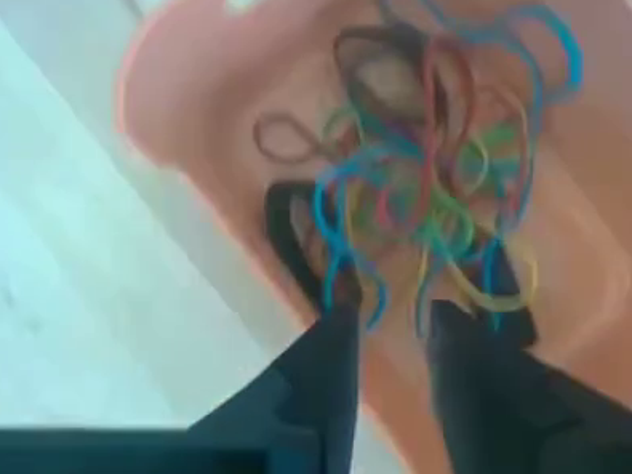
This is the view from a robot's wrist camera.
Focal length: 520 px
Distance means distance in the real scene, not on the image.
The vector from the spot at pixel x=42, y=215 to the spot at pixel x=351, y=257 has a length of 14 centimeters.
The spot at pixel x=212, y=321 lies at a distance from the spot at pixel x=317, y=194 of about 7 centimeters.
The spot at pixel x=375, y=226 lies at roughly 22 centimeters from the camera.
